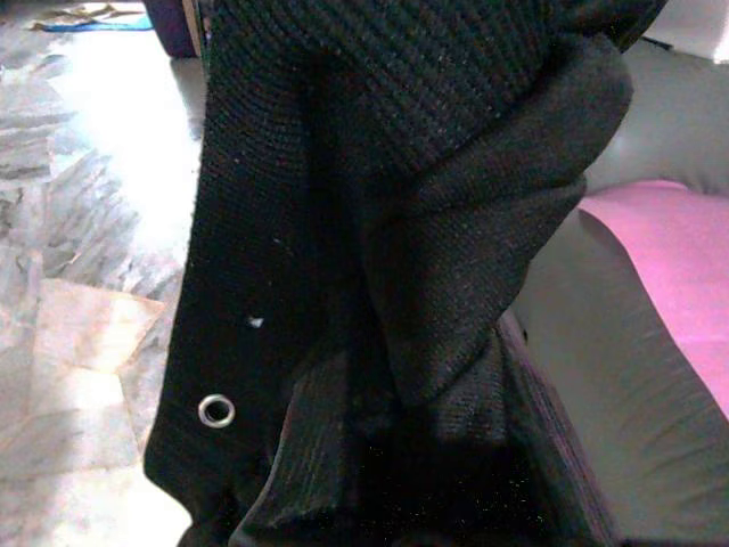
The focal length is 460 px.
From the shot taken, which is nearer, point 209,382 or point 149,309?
point 209,382

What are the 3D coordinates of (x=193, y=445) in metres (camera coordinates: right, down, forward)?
(-0.042, 0.043, 0.109)

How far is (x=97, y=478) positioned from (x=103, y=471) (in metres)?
0.01

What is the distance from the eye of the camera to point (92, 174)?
1.42m

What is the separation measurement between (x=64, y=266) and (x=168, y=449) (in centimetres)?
126.9

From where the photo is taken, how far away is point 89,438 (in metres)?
0.86

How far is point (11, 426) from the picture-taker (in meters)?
0.87

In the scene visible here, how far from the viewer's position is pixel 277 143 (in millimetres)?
64

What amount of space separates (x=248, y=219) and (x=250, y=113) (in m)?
0.02

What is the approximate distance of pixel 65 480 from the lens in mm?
807

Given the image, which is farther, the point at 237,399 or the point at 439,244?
the point at 237,399

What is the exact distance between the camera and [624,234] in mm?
635

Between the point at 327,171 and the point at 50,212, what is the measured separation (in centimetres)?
152.7

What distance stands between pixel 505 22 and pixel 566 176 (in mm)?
21

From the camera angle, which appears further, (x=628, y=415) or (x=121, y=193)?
(x=121, y=193)

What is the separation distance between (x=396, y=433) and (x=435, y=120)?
0.04 metres

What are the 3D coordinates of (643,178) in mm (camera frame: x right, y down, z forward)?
(450, -146, 743)

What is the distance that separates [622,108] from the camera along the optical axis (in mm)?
63

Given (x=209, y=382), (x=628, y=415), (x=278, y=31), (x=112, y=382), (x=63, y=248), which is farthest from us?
(x=63, y=248)

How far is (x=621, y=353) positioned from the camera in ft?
2.10

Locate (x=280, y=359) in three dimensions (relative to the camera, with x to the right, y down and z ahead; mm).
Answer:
(-17, 18, 90)

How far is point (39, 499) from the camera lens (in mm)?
786

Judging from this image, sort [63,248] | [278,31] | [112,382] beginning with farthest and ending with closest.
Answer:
[63,248], [112,382], [278,31]
